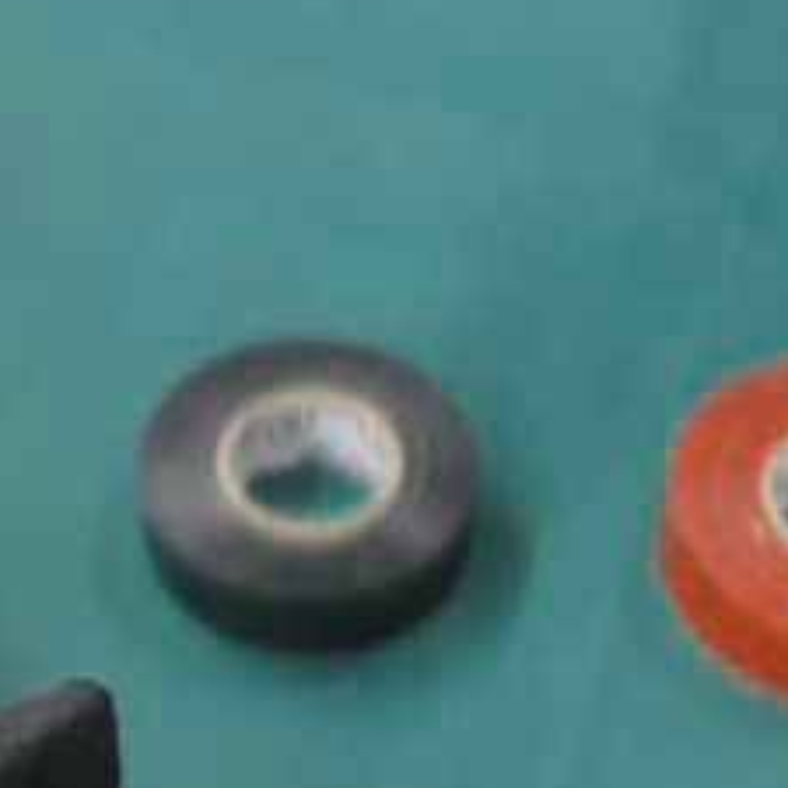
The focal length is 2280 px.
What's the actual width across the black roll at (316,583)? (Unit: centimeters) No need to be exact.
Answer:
Around 6 centimeters, I'd say.
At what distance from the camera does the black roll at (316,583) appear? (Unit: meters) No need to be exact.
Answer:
Maybe 0.42 meters.
